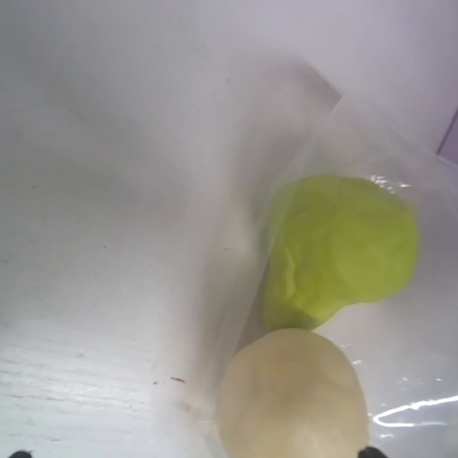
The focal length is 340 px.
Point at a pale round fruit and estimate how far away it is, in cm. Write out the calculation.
Location: (292, 415)
Edges: (217, 414), (366, 414)
Apparent size = 366 - 217 = 149 px
Physical size ≈ 6.6 cm
Distance from the camera = focal length · physical size / apparent size = 340 · 6.6 / 149 = 15.1 cm
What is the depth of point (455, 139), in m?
0.263
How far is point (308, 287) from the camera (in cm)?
16.2
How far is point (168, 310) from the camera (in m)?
0.175
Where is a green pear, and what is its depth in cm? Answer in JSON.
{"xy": [346, 243], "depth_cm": 15.2}
